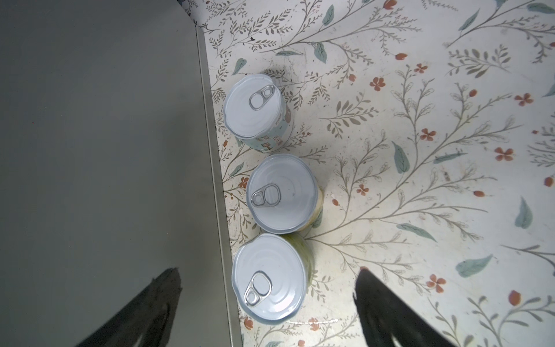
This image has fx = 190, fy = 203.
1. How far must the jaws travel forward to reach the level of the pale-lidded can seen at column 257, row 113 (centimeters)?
16.6 cm.
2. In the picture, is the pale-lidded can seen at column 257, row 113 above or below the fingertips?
Above.
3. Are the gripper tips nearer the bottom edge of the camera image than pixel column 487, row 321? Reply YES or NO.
NO.
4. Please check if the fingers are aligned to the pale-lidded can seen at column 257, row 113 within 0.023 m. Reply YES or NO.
NO
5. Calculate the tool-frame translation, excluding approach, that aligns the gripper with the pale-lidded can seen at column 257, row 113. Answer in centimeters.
Left by 0.9 cm and up by 4.0 cm.
